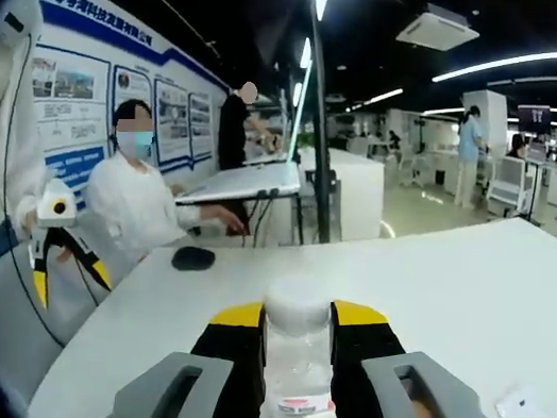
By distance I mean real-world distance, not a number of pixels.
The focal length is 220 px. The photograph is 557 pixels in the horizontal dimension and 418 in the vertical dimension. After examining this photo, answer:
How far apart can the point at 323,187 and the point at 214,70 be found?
16.044 ft

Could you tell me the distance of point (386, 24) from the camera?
7.033 ft

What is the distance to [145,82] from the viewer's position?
2.045 m

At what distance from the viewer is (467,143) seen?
227.0cm

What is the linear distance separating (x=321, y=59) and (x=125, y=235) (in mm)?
803

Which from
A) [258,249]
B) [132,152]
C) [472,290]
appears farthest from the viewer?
[132,152]

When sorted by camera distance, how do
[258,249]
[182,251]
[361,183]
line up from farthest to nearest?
1. [361,183]
2. [258,249]
3. [182,251]

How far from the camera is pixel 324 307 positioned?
0.094 meters

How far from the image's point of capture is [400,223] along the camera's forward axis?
240.4cm

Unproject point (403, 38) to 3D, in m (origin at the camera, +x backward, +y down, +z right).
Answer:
(-2.096, -2.377, 1.701)

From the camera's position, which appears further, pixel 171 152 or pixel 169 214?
pixel 171 152

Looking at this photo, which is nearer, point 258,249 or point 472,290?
point 472,290

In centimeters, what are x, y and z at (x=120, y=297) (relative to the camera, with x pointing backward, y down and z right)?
(-32.9, 17.0, -30.5)

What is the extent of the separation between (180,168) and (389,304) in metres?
3.396

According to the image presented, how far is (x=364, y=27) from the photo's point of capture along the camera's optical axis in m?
2.354

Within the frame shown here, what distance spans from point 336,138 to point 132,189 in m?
4.503

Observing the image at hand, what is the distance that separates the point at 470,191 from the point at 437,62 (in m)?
2.525

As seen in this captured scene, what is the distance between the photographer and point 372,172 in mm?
1761

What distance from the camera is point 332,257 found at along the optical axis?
0.453m

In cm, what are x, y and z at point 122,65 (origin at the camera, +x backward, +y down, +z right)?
(-157.3, -147.3, -168.2)

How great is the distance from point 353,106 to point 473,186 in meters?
3.137

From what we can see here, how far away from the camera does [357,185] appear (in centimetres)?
180.8

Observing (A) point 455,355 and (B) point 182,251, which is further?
(B) point 182,251
